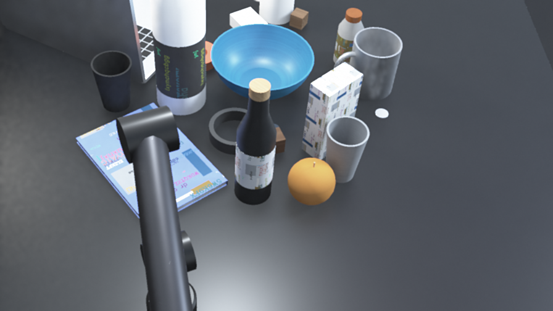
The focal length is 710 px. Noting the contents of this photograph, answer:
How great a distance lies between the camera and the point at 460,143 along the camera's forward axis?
1274 mm

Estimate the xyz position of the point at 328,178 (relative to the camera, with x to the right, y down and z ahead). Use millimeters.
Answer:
(81, 35, 1115)

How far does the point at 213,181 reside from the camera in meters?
1.159

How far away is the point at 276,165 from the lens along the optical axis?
3.966ft

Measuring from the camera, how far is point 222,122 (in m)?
1.266

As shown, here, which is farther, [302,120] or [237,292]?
[302,120]

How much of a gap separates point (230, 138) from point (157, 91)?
157 millimetres

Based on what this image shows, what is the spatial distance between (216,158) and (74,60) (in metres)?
0.368

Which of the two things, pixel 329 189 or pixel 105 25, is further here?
pixel 105 25

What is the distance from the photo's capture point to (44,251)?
41.74 inches

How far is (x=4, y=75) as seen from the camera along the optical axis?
1.311 meters

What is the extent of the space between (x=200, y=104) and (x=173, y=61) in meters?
0.122

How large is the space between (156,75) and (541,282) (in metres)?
0.713

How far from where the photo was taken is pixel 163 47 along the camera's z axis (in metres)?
1.167

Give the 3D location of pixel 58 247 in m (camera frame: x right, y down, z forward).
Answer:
(-0.326, 0.137, 1.067)

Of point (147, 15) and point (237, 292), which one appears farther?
point (147, 15)

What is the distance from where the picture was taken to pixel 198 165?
1.181 m
